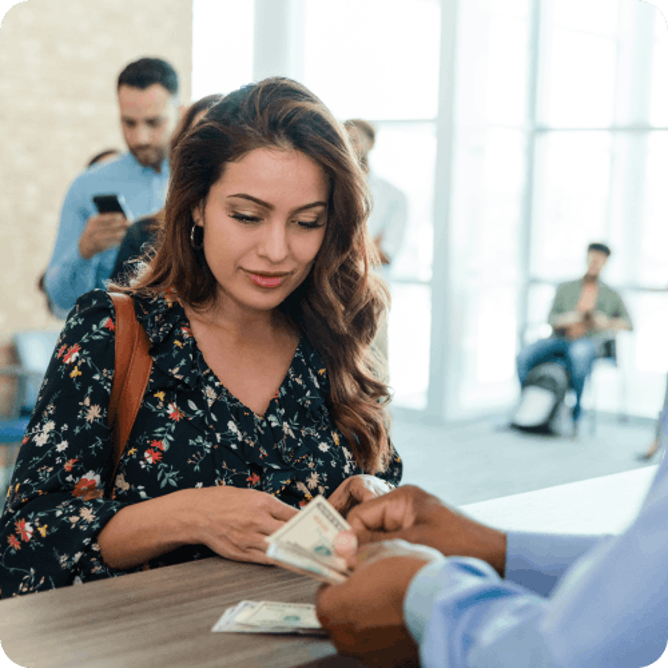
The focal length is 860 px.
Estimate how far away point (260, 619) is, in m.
1.198
